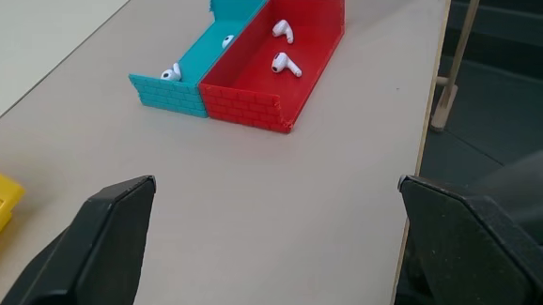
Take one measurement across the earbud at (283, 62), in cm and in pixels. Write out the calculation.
Physical size ≈ 2.2 cm
Edges: (272, 61), (297, 65)
Size in the image = sqrt((297 - 272)^2 + (65 - 61)^2) = 25 px
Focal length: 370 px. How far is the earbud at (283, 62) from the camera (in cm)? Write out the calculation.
Distance from the camera = focal length * physical size / size in the image = 370 * 2.2 / 25 = 32.6 cm
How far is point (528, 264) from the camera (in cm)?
6.1
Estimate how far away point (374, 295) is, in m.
0.19
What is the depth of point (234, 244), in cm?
22.7
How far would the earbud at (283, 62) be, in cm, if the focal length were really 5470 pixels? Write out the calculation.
Distance from the camera = focal length * physical size / size in the image = 5470 * 2.2 / 25 = 481.4 cm
